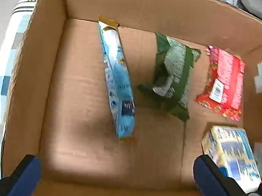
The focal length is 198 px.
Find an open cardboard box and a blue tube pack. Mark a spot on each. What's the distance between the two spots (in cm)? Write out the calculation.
Open cardboard box: at (56, 16), depth ≈ 23.2 cm
Blue tube pack: at (117, 80), depth ≈ 25.1 cm
Offset in the image plane ≈ 11.5 cm
Depth offset = 25.1 − 23.2 = 1.9 cm
Distance = √(offset in the image plane² + depth offset²) = √(11.5² + 1.9²) = 11.7 cm
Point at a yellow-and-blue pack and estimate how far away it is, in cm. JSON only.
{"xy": [231, 150], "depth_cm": 21.9}
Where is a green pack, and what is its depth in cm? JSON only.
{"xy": [170, 76], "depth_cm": 24.3}
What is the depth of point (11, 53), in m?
0.276
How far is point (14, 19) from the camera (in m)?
0.292
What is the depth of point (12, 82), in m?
0.158
